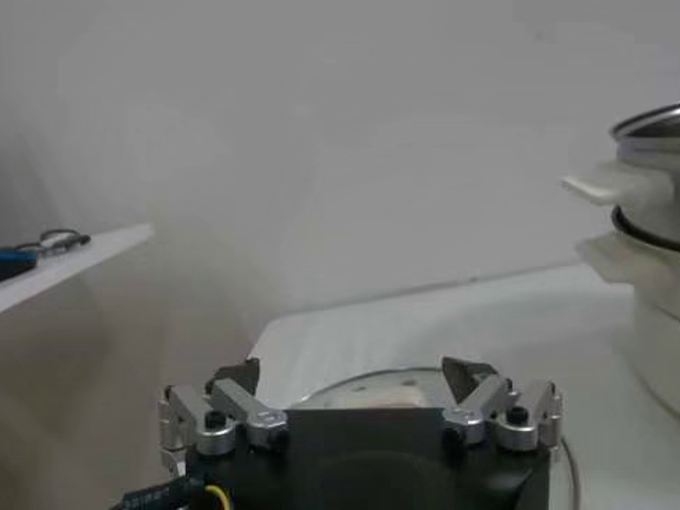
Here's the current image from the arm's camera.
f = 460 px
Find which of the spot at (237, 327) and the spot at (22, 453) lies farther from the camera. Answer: spot at (22, 453)
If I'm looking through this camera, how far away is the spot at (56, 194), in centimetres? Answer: 76.2
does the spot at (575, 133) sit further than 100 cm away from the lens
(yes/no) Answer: No.
